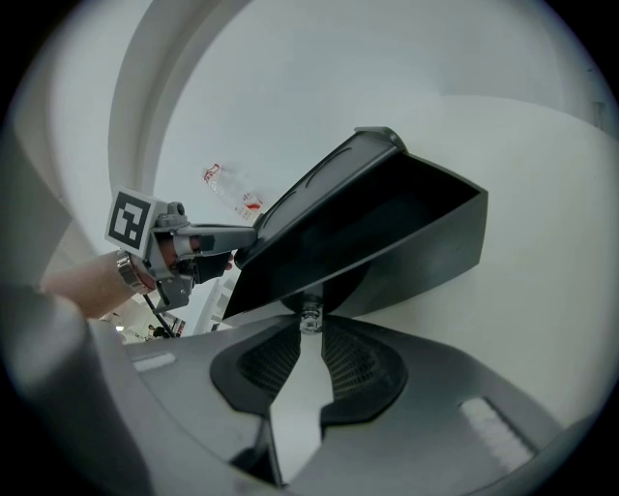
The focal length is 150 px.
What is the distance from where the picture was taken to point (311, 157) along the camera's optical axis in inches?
16.21

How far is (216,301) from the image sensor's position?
0.84 metres

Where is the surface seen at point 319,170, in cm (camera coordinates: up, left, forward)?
(11.4, -1.3, 20.7)

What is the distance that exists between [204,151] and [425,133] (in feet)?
2.06

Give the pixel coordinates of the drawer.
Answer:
[406, 233]

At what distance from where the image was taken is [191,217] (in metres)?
0.59

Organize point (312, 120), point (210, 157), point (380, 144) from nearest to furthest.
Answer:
point (380, 144) < point (312, 120) < point (210, 157)

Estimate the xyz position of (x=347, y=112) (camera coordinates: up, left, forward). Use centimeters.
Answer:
(36.5, -10.1, 31.2)

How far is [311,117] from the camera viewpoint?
1.078 feet

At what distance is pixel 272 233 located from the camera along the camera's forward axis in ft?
0.57

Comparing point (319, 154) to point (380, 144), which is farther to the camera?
point (319, 154)

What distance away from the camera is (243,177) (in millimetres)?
462

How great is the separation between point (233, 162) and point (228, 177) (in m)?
0.06

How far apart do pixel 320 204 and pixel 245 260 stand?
12.8 cm

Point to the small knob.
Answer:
(309, 317)

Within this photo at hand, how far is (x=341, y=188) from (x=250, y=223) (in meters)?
0.44

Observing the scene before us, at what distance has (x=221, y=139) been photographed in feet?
1.19

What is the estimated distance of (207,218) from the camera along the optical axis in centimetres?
59.4
